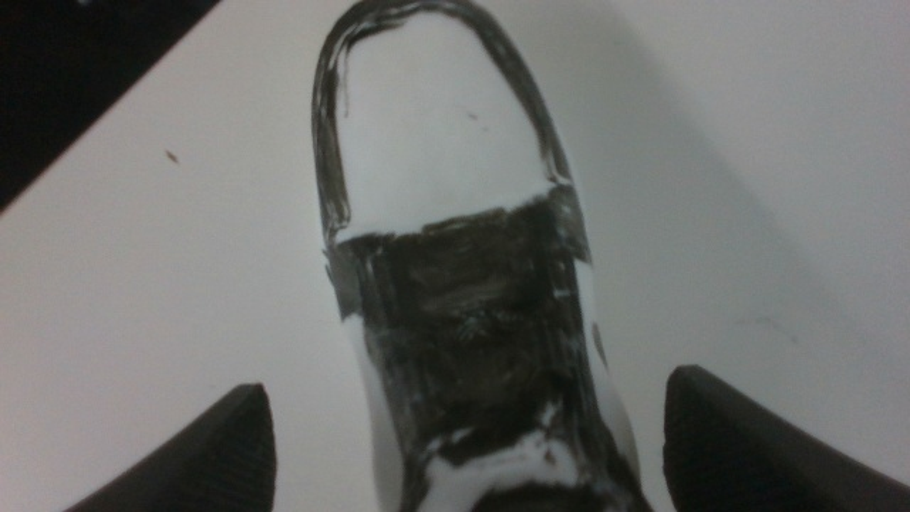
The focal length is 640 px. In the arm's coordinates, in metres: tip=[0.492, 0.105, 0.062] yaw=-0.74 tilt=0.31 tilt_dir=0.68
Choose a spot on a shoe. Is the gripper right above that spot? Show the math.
Shoe: at (452, 225)
Where the gripper would land: (482, 413)
Offset right in the image ≈ -0.004 m
Offset up in the image ≈ 0.036 m
Image right, in the arm's axes = (cos(yaw), sin(yaw)) = (cos(-0.74), sin(-0.74)) = (0.738, -0.674)
Image up, in the arm's axes = (-sin(yaw), cos(yaw)) = (0.674, 0.738)
Move = offset right × image right + offset up × image up = -0.004 × (0.738, -0.674) + 0.036 × (0.674, 0.738) = (0.021, 0.029) m
Target = tip + move = (0.492, 0.105) + (0.021, 0.029) = (0.513, 0.134) m
Length of the move = √(0.021² + 0.029²) = 0.036 m
Lined up (within 0.02 m)? 0.036 ≥ 0.02, so no
